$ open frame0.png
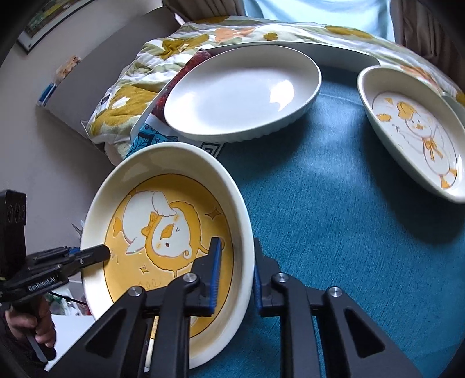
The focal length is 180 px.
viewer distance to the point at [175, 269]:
13.5 cm
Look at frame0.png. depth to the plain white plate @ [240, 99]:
18.7 cm
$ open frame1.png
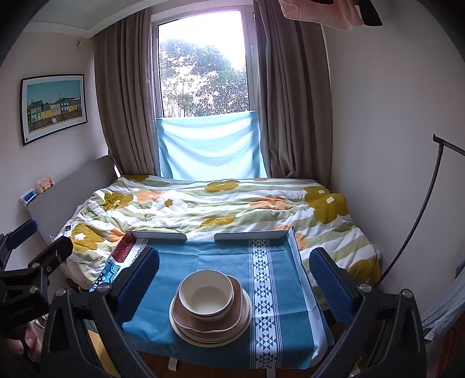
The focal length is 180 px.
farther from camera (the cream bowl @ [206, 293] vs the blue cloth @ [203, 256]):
the blue cloth
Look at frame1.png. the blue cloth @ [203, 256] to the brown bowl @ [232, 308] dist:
27.6 cm
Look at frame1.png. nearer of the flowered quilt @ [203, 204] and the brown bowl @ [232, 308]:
the brown bowl
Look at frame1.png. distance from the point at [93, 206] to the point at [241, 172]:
139.3 cm
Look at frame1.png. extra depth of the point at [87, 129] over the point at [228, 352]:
90.9 cm
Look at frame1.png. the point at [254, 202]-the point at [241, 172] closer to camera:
the point at [254, 202]
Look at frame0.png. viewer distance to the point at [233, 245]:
12.1 cm
